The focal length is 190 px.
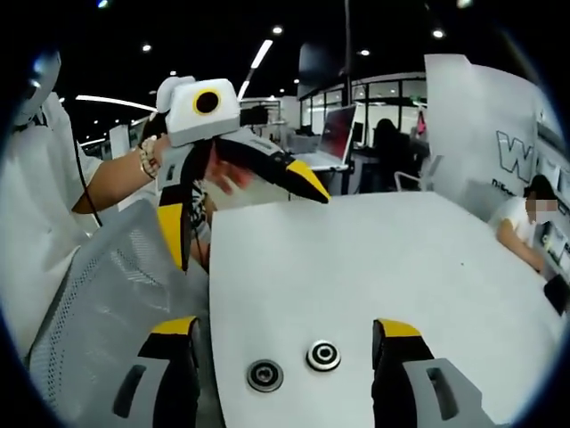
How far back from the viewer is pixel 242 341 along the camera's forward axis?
224 mm

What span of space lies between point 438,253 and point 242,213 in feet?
1.933

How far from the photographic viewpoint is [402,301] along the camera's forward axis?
27.5 cm

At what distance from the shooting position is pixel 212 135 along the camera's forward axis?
0.541 feet

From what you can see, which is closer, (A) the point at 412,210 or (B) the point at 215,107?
(B) the point at 215,107

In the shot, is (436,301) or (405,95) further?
(405,95)

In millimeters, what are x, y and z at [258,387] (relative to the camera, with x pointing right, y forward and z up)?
(-32, 154, -180)

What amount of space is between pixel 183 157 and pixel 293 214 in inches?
17.03

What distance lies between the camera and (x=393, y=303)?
0.274 meters

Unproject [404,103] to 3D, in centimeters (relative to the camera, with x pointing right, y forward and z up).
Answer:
(211.6, 236.0, 222.0)

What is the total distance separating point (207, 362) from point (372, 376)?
0.729 feet

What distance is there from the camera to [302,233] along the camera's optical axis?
474 mm

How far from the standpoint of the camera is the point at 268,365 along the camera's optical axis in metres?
0.180

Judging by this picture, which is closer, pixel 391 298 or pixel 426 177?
pixel 391 298

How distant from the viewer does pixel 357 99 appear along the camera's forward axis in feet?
10.596

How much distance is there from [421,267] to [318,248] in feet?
0.835

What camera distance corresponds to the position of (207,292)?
1.022 ft

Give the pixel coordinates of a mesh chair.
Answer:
[108,294]
